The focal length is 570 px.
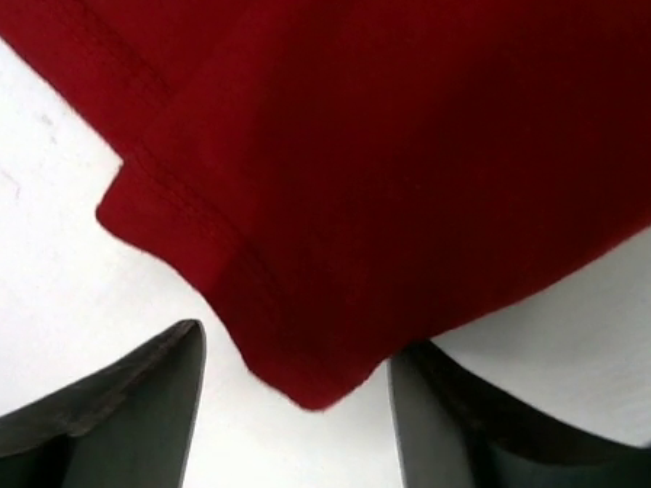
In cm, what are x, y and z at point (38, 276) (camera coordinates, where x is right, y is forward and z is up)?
(-9.8, 19.1, -1.1)

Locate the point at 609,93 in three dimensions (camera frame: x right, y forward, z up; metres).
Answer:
(0.049, 0.099, 0.026)

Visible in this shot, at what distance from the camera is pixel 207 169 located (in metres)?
0.13

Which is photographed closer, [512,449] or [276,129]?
[512,449]

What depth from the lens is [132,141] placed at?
137mm

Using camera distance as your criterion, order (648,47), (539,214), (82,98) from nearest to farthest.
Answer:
(648,47)
(539,214)
(82,98)

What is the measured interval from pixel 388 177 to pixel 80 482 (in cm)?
7.9

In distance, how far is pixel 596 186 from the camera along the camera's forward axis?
10.7cm

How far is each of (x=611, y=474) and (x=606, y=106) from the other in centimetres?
7.5

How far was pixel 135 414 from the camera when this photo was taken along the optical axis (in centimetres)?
10.4

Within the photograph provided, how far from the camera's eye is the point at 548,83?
10.1 cm

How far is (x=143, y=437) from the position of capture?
108 mm

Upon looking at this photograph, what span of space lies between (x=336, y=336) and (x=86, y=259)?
86 mm

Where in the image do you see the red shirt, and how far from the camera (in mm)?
[294, 362], 151 mm

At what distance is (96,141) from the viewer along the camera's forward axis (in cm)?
14.7

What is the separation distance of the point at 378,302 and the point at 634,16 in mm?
75

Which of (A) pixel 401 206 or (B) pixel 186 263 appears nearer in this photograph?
(A) pixel 401 206

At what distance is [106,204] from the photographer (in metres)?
0.14
